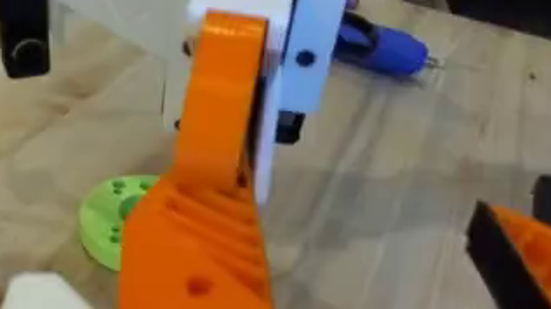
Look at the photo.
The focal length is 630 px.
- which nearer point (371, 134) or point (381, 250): point (381, 250)
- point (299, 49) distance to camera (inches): 10
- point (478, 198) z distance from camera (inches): 22
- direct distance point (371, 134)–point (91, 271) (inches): 12
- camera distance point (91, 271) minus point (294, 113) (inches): 4
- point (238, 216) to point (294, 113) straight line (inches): 5
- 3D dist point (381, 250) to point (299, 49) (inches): 10
